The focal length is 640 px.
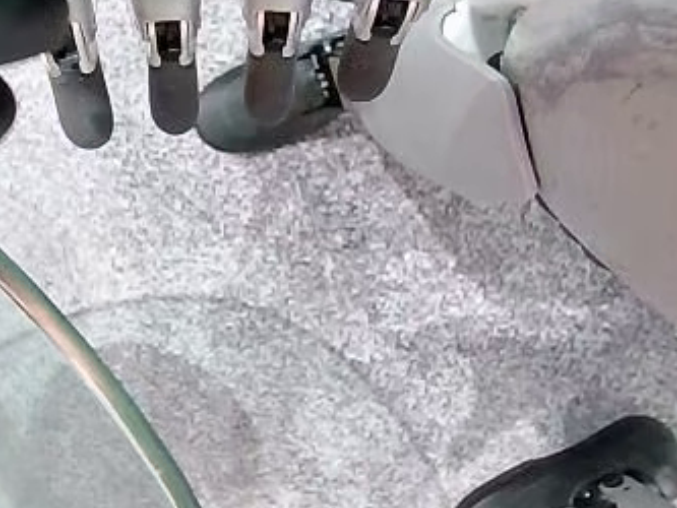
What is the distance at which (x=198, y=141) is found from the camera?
53.6 cm

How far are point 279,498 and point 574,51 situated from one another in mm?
531

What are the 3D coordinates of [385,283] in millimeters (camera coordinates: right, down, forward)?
(38, 26, 576)

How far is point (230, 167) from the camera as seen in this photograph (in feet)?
1.78

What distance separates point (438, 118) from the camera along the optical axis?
23.7cm

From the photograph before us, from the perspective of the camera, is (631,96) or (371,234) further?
(371,234)

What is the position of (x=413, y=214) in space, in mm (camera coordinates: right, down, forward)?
(61, -33, 572)

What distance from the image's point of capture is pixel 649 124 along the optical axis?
14.0cm

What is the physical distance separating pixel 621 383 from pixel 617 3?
0.52 metres

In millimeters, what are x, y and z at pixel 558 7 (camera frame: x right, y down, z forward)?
(54, -62, 177)

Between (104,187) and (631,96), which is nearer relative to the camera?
(631,96)

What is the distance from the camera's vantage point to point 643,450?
0.59 m

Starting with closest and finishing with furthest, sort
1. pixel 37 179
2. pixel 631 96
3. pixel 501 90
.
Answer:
pixel 631 96 → pixel 501 90 → pixel 37 179

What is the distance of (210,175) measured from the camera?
1.778 feet

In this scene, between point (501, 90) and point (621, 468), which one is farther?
point (621, 468)

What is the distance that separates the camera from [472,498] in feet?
2.00

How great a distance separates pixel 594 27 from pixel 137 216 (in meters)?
0.45

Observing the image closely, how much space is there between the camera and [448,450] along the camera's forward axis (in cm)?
60.9

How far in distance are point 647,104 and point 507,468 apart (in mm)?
536

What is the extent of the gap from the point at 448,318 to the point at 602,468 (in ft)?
0.56

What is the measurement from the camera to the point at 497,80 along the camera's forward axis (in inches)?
7.68

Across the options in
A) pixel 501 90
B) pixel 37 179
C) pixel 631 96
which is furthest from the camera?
pixel 37 179

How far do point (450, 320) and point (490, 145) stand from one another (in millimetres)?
391
